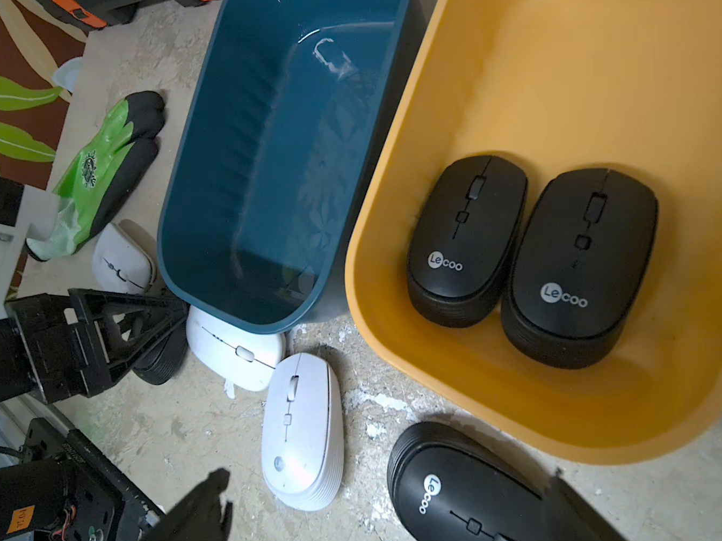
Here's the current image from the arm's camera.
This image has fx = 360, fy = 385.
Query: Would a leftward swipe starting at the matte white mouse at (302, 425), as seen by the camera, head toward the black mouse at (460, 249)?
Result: no
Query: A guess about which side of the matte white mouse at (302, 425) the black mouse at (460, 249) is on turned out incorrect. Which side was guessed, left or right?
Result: left
